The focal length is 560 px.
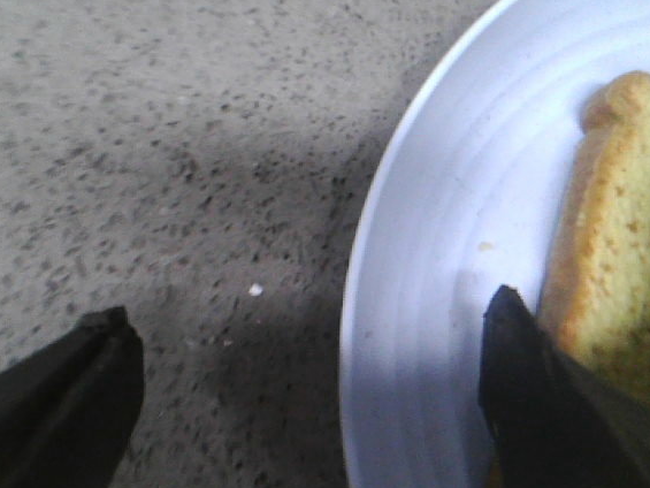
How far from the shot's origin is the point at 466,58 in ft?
0.425

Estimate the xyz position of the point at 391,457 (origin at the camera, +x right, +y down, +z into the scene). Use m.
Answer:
(0.014, 0.046, 0.123)

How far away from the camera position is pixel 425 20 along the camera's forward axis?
0.163m

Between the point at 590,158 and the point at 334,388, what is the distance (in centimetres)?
8.8

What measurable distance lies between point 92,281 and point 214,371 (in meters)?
0.039

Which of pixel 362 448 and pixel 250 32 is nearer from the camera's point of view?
pixel 362 448

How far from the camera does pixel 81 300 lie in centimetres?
14.4

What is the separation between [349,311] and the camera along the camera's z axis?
0.115 metres

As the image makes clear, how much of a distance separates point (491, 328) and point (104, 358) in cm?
6.8

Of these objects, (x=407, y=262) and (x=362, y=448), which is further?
(x=407, y=262)

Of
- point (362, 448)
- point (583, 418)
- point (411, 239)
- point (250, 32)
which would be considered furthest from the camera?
point (250, 32)

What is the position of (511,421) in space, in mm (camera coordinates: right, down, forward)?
(32, 30, 98)

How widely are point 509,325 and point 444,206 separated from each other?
0.048m

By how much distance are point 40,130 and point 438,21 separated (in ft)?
0.376

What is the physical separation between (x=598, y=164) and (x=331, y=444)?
0.316ft

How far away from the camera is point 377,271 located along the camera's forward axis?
12.4 centimetres

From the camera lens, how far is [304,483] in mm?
141

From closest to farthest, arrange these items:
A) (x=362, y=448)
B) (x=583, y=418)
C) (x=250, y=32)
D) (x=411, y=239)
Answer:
(x=583, y=418), (x=362, y=448), (x=411, y=239), (x=250, y=32)

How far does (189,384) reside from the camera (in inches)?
5.61

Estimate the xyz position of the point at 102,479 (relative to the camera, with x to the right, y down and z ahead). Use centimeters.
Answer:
(-3.6, 3.8, 9.3)

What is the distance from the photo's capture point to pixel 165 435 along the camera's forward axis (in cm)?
14.0

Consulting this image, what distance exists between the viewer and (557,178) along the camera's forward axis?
152 mm

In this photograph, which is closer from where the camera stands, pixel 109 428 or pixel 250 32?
pixel 109 428
